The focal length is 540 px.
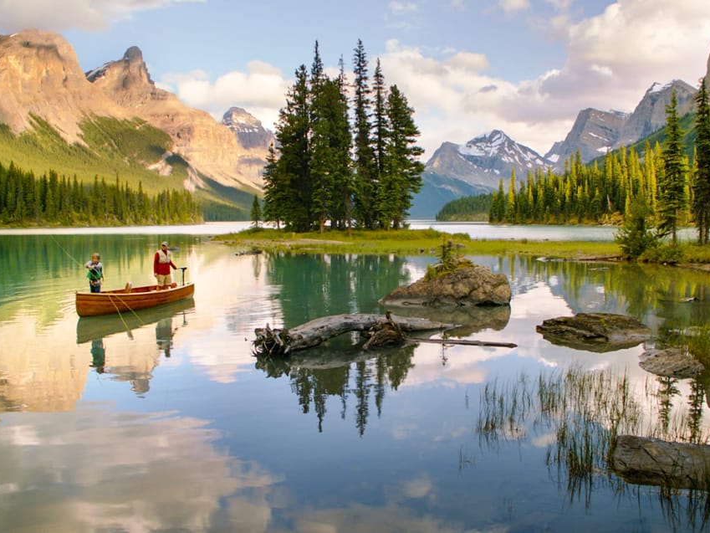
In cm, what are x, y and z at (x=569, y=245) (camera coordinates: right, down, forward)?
(2481, -242, 6096)

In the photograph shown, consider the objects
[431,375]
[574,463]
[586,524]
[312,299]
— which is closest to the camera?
[586,524]

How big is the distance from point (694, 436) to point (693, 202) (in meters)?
47.0

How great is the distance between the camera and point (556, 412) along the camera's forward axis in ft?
35.5

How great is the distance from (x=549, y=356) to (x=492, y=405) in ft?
16.9

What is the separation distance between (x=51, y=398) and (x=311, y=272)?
27118 millimetres

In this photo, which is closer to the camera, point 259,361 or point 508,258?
point 259,361

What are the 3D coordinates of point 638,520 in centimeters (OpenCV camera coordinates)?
(365, 326, 676)

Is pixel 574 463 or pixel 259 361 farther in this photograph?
pixel 259 361

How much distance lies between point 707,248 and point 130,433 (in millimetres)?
45792

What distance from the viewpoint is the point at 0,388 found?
12.9 metres

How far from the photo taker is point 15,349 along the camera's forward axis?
16.8m

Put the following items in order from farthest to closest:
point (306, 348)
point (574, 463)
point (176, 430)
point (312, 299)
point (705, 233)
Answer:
point (705, 233) > point (312, 299) > point (306, 348) > point (176, 430) > point (574, 463)

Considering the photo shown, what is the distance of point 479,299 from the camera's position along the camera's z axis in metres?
24.8

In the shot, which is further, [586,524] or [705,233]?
[705,233]

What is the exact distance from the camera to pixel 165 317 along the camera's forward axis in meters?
22.9

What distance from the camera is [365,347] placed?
54.0 ft

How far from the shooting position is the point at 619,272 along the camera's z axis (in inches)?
1455

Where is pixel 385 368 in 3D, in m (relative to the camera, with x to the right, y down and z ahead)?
(0.84, 2.74, 14.38)

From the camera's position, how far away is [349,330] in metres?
17.4

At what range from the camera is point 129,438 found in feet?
32.0

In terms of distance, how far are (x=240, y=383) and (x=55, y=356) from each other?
6.56m

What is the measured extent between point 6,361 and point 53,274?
26203 millimetres
